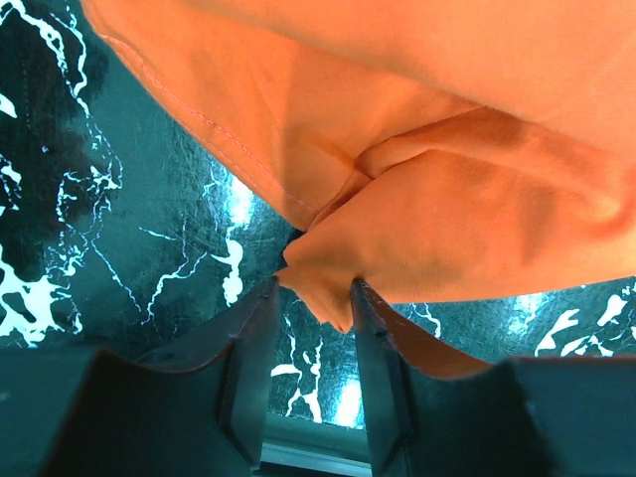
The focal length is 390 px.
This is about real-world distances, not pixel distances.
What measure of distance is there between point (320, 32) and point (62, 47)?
102 millimetres

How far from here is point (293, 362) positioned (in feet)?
0.577

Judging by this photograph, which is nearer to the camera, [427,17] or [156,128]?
[427,17]

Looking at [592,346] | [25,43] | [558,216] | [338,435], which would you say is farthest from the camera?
[338,435]

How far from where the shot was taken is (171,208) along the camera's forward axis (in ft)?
0.506

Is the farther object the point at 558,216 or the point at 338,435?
the point at 338,435

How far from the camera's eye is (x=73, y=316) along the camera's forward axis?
0.175m

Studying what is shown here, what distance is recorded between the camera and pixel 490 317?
0.531 feet

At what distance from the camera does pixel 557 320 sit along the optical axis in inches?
6.32

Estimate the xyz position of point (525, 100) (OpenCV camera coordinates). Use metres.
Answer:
(0.051, -0.035, 0.096)

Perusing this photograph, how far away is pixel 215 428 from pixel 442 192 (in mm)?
92

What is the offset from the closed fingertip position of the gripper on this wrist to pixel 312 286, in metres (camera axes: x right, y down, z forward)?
(-0.001, -0.002, 0.002)

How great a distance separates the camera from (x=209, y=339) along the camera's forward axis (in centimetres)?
8.7

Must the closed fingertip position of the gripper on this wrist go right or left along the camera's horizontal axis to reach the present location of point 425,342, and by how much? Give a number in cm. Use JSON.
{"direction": "right", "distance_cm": 2.6}

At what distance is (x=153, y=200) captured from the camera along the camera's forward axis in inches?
6.05

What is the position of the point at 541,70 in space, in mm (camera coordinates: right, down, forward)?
(52, -41, 90)

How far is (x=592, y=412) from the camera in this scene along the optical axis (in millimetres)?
31

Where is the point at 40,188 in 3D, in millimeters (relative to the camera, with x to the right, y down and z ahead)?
(-113, -22, 155)

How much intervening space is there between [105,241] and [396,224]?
0.120 m

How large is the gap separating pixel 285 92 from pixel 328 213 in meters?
0.042

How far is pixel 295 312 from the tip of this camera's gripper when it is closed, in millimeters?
22

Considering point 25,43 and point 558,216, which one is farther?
point 25,43

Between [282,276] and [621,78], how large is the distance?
0.120 m

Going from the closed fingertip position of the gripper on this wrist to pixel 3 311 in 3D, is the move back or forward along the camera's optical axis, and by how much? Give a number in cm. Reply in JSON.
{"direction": "forward", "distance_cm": 2.7}

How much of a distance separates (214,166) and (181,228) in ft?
0.097

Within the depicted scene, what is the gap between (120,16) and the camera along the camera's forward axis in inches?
4.35

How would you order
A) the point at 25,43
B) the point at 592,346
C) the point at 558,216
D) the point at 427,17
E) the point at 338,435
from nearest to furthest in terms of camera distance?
the point at 427,17 < the point at 558,216 < the point at 25,43 < the point at 592,346 < the point at 338,435
